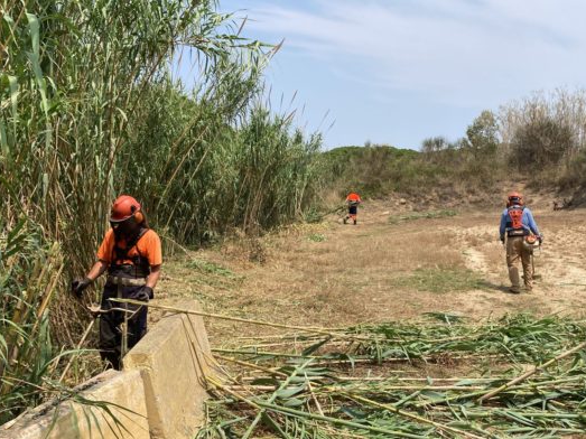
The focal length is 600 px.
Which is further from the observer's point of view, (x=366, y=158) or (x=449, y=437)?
(x=366, y=158)

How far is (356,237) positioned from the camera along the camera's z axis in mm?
18391

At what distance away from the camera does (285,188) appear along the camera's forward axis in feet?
58.1

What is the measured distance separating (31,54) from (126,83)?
12.5 ft

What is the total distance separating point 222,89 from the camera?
9.02 m

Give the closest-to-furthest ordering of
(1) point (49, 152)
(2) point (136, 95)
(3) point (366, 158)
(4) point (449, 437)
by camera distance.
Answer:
(4) point (449, 437) → (1) point (49, 152) → (2) point (136, 95) → (3) point (366, 158)

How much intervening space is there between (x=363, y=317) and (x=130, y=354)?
4230 millimetres

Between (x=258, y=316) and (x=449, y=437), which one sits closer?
(x=449, y=437)

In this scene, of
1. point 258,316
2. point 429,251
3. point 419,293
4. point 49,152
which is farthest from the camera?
point 429,251

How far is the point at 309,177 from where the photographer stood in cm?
2029

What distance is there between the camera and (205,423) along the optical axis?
372 cm

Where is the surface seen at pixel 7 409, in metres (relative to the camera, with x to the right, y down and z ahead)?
(-1.38, 0.92, 2.96)

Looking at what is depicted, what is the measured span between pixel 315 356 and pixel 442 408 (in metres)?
1.07

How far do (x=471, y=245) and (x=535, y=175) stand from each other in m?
19.1

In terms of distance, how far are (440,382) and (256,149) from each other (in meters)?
10.3

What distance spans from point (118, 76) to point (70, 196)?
134 centimetres

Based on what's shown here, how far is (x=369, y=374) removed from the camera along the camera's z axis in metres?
4.39

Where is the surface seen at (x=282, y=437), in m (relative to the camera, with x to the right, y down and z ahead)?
(-0.06, 1.29, 3.53)

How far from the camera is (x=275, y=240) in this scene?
15122mm

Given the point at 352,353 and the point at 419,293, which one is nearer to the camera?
the point at 352,353

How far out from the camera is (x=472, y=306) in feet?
26.1

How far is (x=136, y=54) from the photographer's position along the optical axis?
592 centimetres

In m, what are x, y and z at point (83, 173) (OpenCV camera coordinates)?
(-1.78, -0.40, 5.20)
